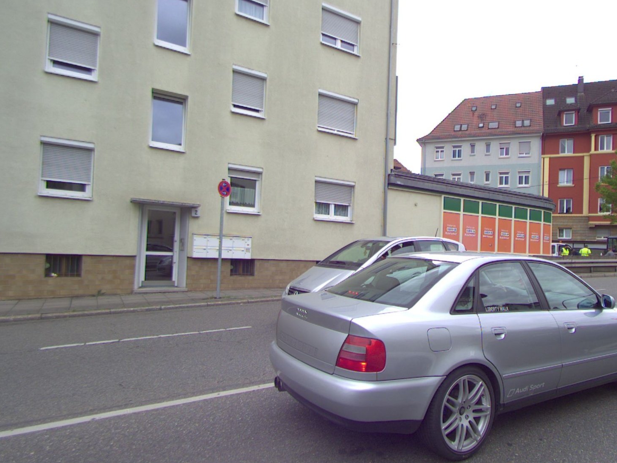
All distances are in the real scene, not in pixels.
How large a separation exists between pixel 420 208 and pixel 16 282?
13.0m

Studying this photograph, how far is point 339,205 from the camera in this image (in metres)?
15.0

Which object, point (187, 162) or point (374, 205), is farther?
point (374, 205)

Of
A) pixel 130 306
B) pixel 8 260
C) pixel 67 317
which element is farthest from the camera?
pixel 8 260

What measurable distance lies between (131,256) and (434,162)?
45952 mm

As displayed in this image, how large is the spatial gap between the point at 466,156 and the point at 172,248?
45.1 m

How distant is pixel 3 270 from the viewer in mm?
10423

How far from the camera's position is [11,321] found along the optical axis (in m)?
8.27

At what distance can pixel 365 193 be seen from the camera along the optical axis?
49.7 feet

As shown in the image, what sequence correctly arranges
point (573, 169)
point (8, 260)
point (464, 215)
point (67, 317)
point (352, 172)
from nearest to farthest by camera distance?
point (67, 317) → point (8, 260) → point (352, 172) → point (464, 215) → point (573, 169)

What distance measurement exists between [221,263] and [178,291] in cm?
172

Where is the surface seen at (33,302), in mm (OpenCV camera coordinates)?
(-6007, 1510, 9792)

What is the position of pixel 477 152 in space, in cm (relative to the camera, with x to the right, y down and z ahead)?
(2060, -929, 4934)

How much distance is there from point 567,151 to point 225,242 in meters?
46.2

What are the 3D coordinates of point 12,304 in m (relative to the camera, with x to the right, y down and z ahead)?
(-6.33, 1.50, 9.63)

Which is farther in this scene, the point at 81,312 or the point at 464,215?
the point at 464,215

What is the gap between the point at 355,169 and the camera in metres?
15.0

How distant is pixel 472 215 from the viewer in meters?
17.8

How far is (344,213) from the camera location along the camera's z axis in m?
15.0

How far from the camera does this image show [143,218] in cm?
1409

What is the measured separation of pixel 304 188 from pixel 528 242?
12.5 meters

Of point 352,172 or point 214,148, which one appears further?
point 352,172

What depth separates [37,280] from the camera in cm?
1072
